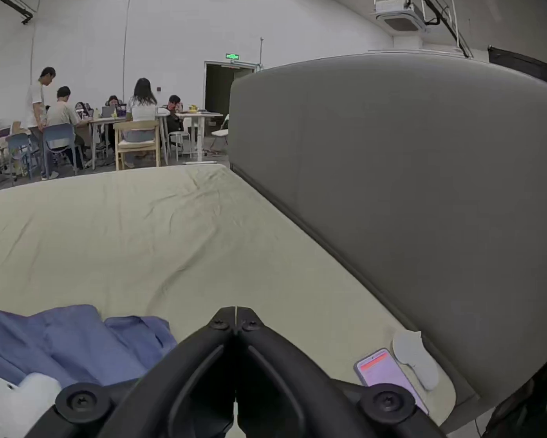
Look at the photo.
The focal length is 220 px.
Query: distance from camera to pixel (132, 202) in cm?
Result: 71.1 centimeters
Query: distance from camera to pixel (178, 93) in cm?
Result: 474.6 centimeters
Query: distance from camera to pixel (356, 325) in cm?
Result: 39.5 centimeters
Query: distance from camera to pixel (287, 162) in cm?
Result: 72.0 centimeters
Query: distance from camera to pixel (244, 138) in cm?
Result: 100.6 centimeters
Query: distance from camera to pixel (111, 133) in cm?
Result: 315.6 centimeters
